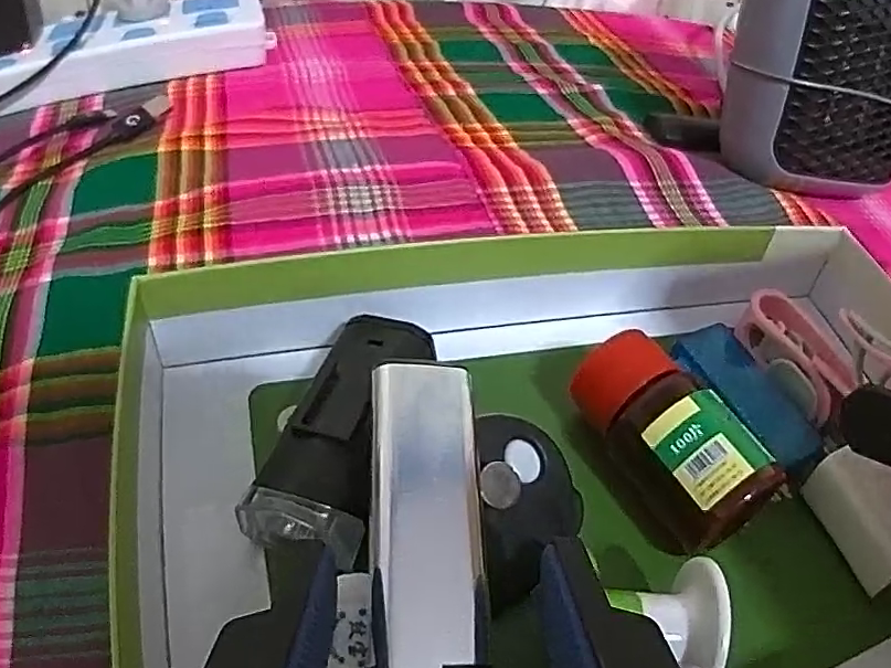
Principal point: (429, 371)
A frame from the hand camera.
Taking the camera as the origin, where is the brown bottle? Express it as x, y, z in cm along x right, y up, z forward.
(6.1, -2.0, 14.5)
